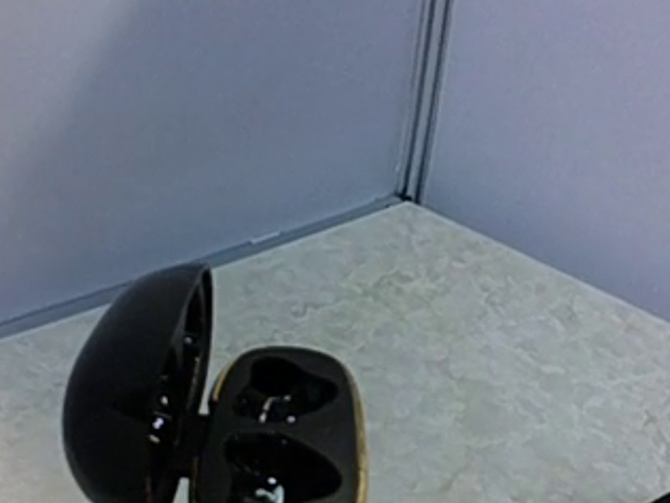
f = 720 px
Compute the depth of the spot at pixel 268,58 in camera coordinates. Measure in inches. Leave out the unit.
=> 30
What depth does the camera see the spot at pixel 134,487 at (inches)? Leave out the unit.
=> 3
Could you estimate how far the spot at pixel 96,113 is from the camera (inches)? Leave out the unit.
=> 25
What's the distance to the spot at pixel 121,391 from the camera position (inches)? Leave out the unit.
=> 3
What depth would a depth sensor at the camera report for the spot at pixel 588,436 (inches)? Leave out the unit.
=> 23
Give me the depth of the spot at pixel 189,18. Measure in inches. Leave out the unit.
=> 26
